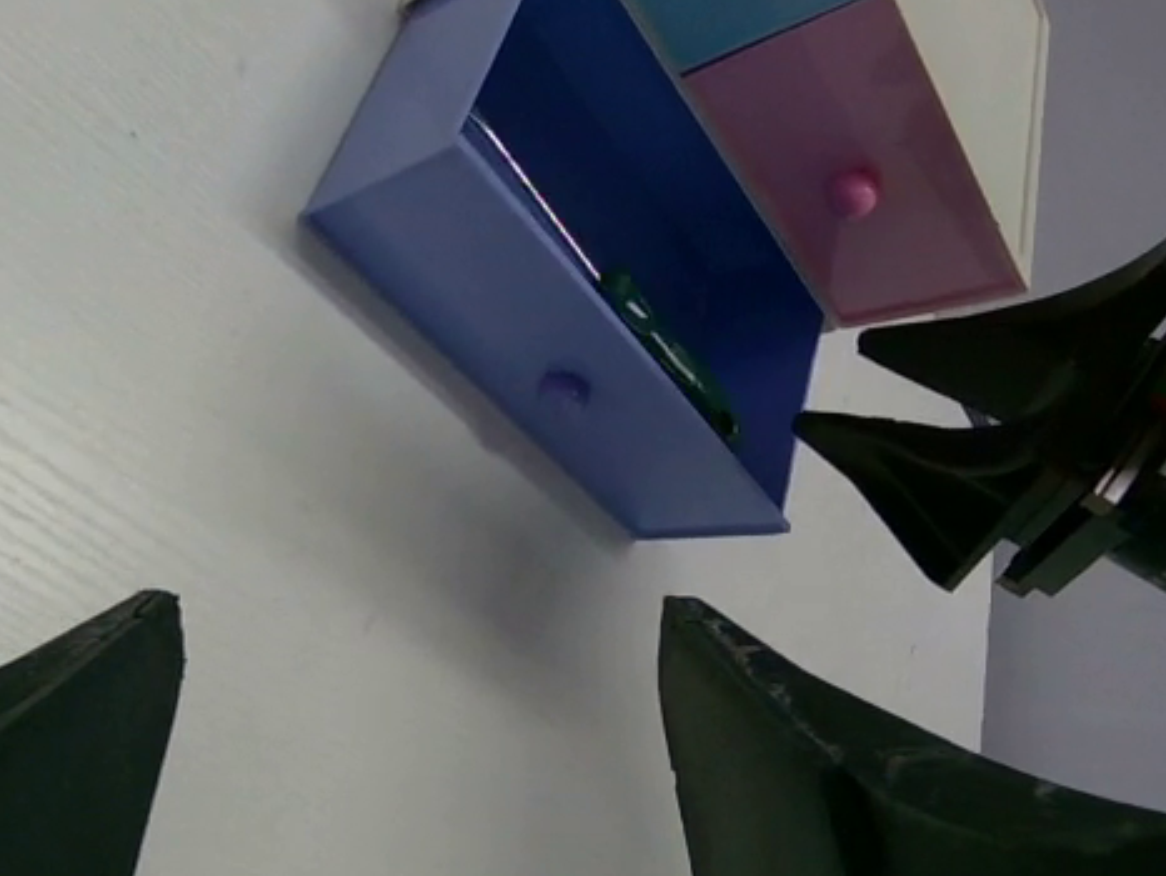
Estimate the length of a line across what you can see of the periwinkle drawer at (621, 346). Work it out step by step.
Physical size ≈ 24.1 cm
Endpoints: (405, 21), (745, 531)
Size in the image = sqrt((745 - 405)^2 + (531 - 21)^2) = 613 px
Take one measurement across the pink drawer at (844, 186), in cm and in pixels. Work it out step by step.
Physical size ≈ 7.4 cm
Endpoints: (772, 220), (954, 136)
Size in the image = sqrt((954 - 772)^2 + (220 - 136)^2) = 200 px
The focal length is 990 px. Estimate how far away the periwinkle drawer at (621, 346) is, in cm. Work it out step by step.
Depth = focal length * physical size / size in the image = 990 * 24.1 / 613 = 38.9 cm
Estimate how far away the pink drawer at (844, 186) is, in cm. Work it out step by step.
Depth = focal length * physical size / size in the image = 990 * 7.4 / 200 = 36.6 cm
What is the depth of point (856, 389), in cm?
67.3
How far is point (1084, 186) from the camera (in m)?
0.670
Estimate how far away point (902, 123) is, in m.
0.350
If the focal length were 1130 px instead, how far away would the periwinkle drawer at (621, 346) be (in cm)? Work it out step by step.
Depth = focal length * physical size / size in the image = 1130 * 24.1 / 613 = 44.4 cm
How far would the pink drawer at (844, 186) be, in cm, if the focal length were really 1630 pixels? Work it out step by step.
Depth = focal length * physical size / size in the image = 1630 * 7.4 / 200 = 60.3 cm
